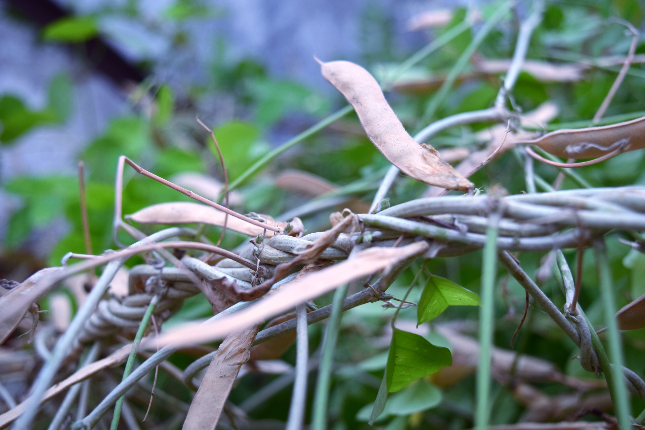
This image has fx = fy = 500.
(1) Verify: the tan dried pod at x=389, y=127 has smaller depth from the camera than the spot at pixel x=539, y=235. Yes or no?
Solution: no
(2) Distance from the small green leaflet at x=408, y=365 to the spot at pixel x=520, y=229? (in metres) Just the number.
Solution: 0.058
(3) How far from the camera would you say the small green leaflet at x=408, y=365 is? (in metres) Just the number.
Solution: 0.146
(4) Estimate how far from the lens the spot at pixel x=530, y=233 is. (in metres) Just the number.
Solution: 0.108
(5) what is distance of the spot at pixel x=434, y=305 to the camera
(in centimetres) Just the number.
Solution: 14.3
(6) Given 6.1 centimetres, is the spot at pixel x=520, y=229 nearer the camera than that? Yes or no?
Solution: no
